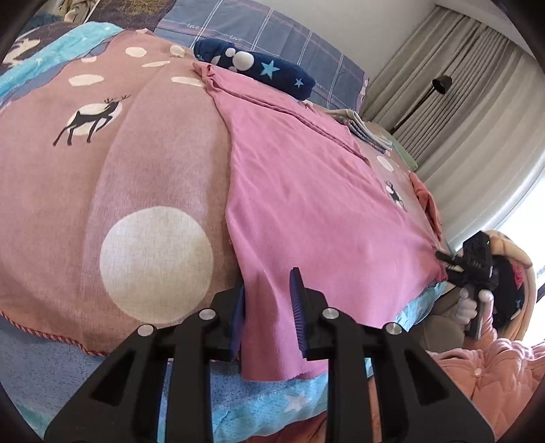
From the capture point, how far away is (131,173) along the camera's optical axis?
0.12m

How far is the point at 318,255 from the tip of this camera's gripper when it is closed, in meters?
0.05

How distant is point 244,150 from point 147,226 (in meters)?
0.12

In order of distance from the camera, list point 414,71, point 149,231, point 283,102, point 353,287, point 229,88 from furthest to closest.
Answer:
point 414,71 > point 283,102 > point 229,88 > point 353,287 > point 149,231

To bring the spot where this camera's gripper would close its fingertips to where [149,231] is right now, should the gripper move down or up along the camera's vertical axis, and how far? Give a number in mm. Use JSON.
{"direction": "up", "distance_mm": 29}

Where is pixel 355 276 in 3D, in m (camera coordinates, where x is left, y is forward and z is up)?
(-0.070, 0.160, -0.045)

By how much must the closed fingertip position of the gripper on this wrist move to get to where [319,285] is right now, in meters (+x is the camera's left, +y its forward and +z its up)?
(-0.035, 0.009, -0.010)

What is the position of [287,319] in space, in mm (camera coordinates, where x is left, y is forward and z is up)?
(-9, 106, -53)

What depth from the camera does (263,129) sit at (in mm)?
263

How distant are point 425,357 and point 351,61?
1782 millimetres

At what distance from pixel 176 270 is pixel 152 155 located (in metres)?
0.10

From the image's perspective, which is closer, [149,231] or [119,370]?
[119,370]

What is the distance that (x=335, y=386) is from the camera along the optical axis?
0.140 feet

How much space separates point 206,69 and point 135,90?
16.8 centimetres

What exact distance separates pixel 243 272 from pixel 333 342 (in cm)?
6.7

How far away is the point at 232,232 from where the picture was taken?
133 mm

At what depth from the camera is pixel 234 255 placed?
0.430 feet

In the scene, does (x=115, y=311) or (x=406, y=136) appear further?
(x=406, y=136)

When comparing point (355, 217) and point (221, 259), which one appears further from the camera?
point (355, 217)

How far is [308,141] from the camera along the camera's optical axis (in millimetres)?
319

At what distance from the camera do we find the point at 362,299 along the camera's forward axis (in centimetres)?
14.9

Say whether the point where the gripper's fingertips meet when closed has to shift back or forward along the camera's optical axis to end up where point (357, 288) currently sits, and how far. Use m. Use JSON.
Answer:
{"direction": "forward", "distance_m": 0.023}

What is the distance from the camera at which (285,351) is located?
0.10m

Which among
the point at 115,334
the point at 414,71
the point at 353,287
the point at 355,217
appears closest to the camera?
the point at 115,334

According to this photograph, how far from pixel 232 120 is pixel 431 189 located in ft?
5.04

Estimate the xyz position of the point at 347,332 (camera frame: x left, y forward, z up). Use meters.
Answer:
(-0.027, 0.063, -0.039)

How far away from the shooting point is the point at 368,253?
18.7cm
